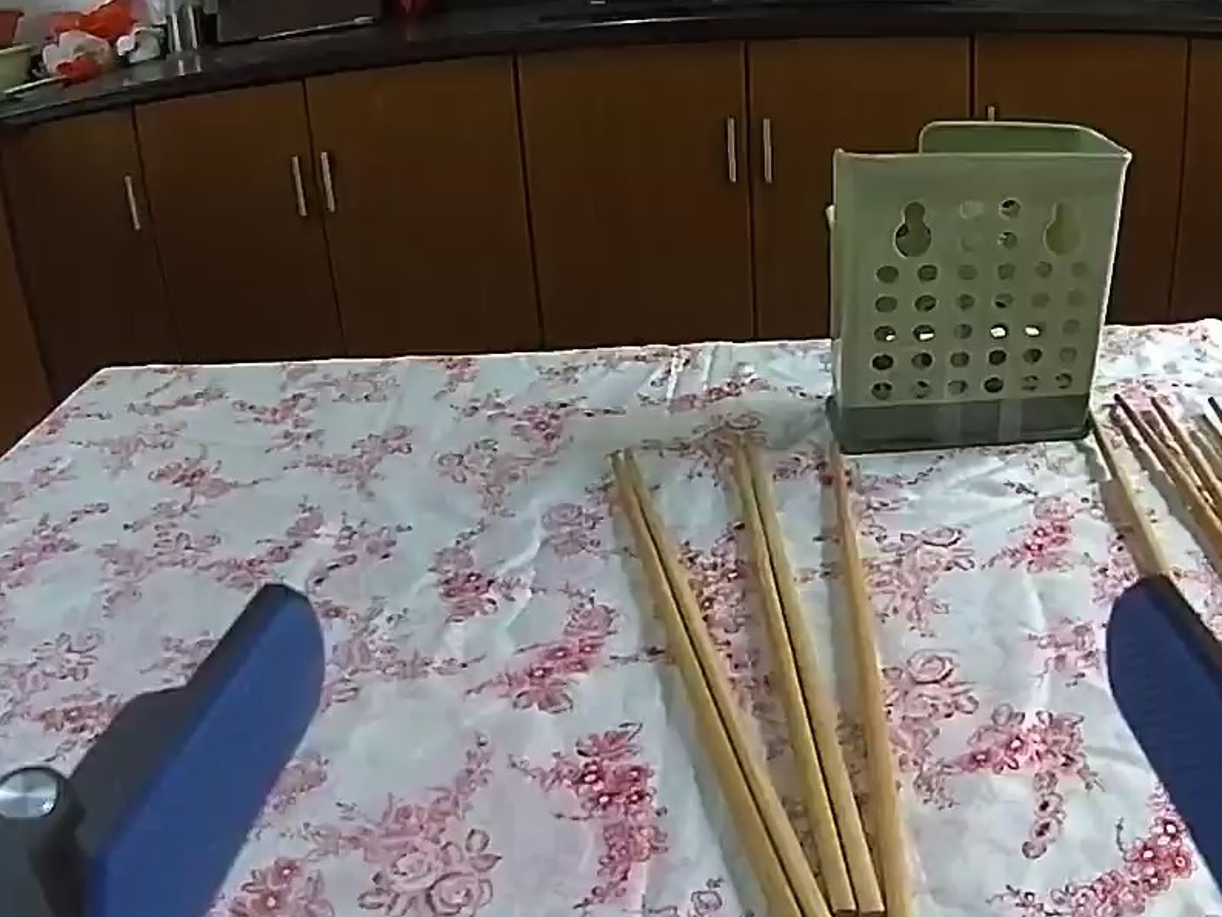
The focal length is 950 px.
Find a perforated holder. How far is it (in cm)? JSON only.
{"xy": [970, 254], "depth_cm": 40.3}
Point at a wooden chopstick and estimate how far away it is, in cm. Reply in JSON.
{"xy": [893, 851], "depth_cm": 22.6}
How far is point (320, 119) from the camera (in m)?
1.50
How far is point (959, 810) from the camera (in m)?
0.24
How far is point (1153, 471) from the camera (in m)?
0.41
